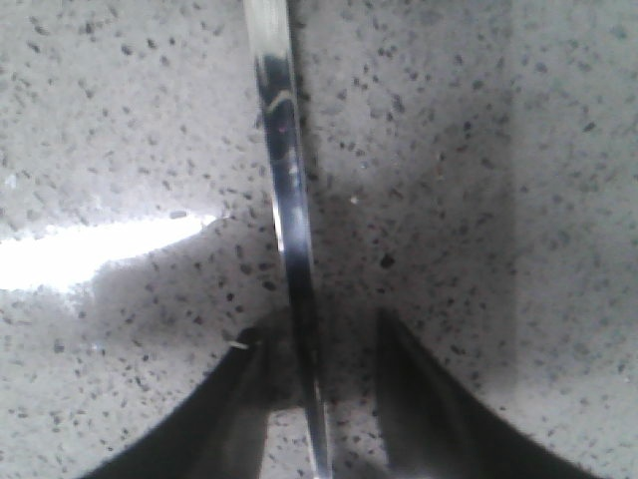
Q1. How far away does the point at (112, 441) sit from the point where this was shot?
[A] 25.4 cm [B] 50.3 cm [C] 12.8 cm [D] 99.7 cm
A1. C

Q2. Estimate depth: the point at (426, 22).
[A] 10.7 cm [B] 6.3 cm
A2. A

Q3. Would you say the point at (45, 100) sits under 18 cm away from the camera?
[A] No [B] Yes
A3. B

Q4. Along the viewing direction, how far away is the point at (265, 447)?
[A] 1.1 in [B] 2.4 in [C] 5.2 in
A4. C

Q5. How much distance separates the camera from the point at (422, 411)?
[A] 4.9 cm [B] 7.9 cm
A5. B

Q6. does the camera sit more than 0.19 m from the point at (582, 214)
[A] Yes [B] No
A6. B

